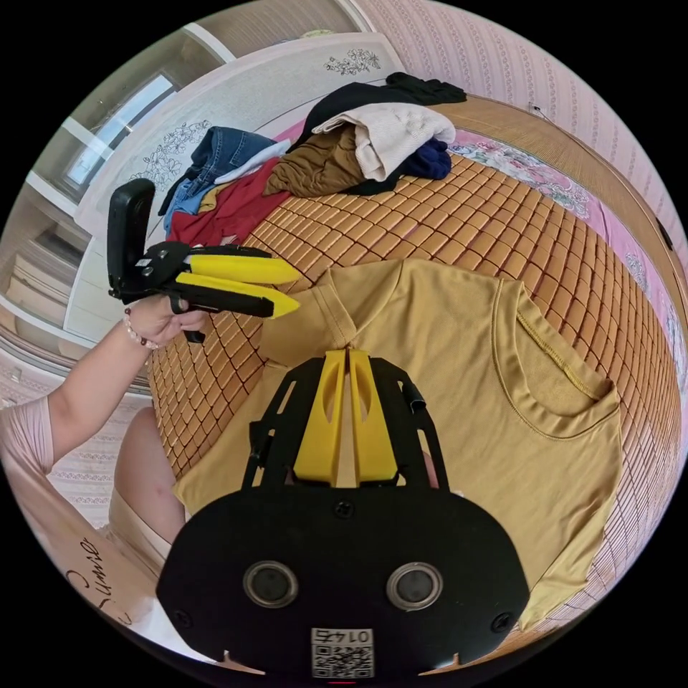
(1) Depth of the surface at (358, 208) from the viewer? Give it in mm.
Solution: 237 mm
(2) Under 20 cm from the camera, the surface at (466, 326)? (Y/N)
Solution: Y
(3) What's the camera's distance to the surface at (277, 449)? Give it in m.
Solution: 0.06 m
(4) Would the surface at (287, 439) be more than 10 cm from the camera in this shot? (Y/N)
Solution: N
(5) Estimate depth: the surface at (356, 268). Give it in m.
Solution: 0.21 m
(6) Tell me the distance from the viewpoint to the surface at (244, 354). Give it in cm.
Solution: 23 cm
